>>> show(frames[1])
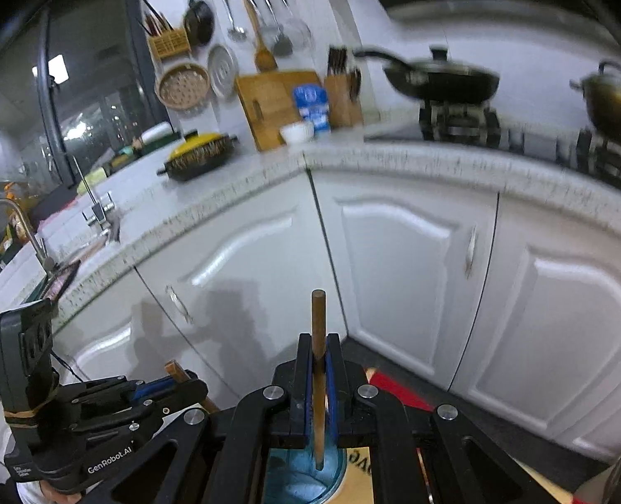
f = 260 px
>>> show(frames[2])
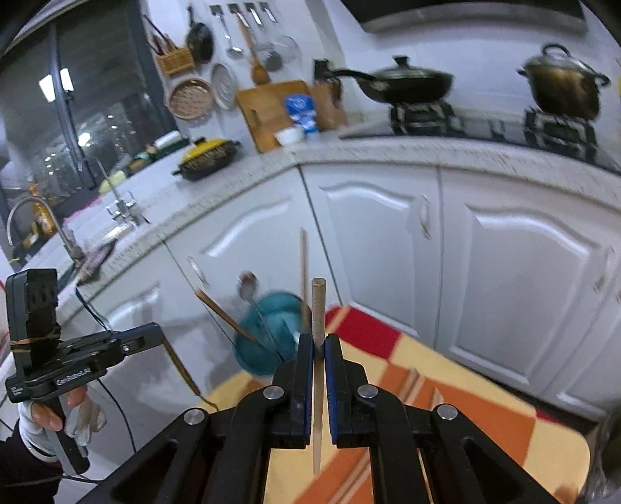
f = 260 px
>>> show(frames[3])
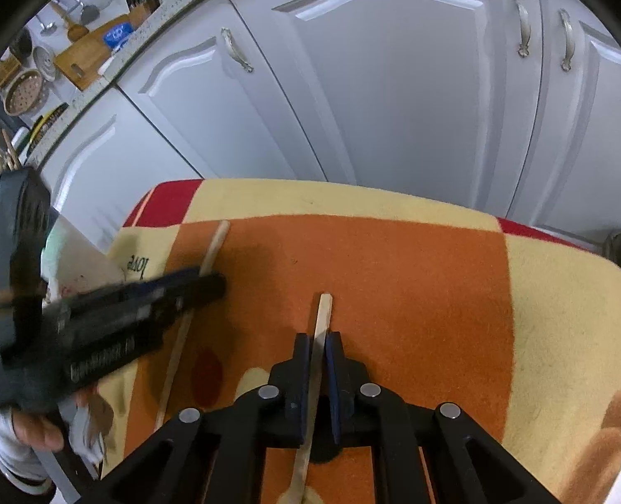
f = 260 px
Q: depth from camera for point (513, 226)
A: 11.3 centimetres
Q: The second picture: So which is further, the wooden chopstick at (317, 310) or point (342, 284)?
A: point (342, 284)
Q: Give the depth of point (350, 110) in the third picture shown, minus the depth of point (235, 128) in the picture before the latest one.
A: -59.9 centimetres
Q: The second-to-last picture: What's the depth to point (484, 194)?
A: 41.4 centimetres
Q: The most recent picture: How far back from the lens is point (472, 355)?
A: 9.4 centimetres
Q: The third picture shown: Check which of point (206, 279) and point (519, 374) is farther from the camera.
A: point (206, 279)
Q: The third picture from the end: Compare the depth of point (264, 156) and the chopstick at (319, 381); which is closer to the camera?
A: the chopstick at (319, 381)
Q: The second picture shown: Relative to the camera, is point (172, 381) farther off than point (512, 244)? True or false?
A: true
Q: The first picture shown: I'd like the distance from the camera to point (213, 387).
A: 59.5 centimetres
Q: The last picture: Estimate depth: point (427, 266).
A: 12.3 centimetres
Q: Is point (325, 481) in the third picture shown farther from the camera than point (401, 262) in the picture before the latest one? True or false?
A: false
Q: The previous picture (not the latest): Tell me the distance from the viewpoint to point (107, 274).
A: 45.6 centimetres
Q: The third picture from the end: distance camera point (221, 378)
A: 61.2 centimetres
